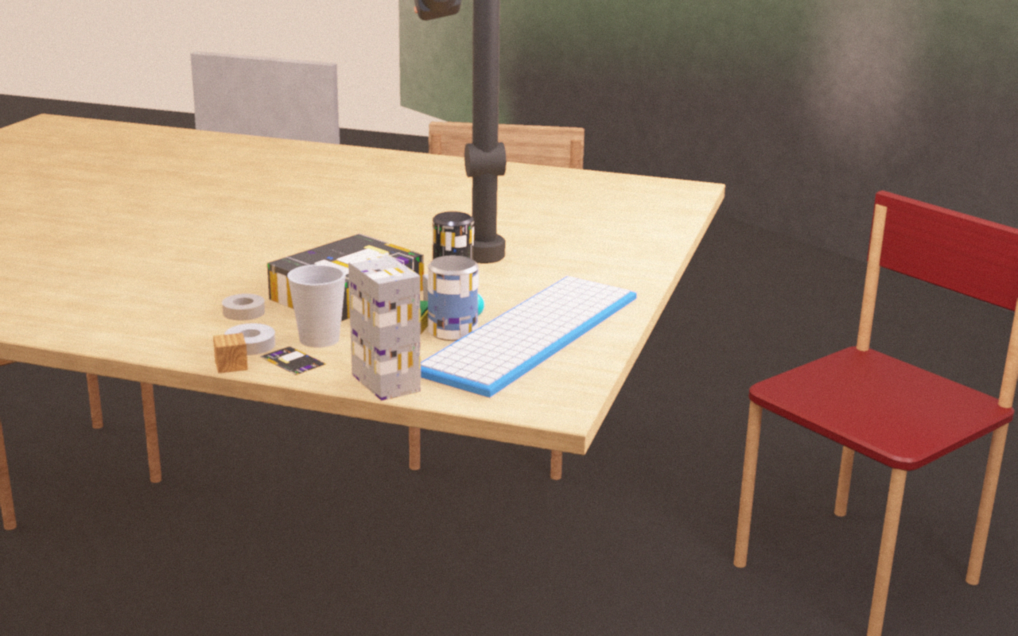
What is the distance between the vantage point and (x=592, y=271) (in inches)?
85.67

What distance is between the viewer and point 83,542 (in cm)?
308.5

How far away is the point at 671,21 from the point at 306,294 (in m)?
4.023

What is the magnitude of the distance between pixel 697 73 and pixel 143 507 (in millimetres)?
3204

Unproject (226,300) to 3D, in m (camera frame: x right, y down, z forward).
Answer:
(-0.435, -0.027, 1.975)

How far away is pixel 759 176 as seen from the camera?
5331mm

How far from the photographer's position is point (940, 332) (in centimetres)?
438.2

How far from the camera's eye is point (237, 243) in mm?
2272

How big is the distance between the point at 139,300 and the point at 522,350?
63.2 cm

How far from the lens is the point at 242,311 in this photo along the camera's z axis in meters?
1.944

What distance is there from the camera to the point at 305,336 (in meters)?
1.859

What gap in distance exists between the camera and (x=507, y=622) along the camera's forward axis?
282.2 centimetres

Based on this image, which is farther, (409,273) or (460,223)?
(460,223)

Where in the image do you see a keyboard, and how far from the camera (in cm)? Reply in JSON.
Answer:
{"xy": [524, 336], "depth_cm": 187.1}

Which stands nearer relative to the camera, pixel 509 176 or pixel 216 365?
pixel 216 365

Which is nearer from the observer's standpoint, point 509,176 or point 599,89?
point 509,176

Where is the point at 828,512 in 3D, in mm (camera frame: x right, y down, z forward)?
(815, 496, 3279)

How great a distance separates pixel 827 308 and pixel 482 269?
8.755 feet
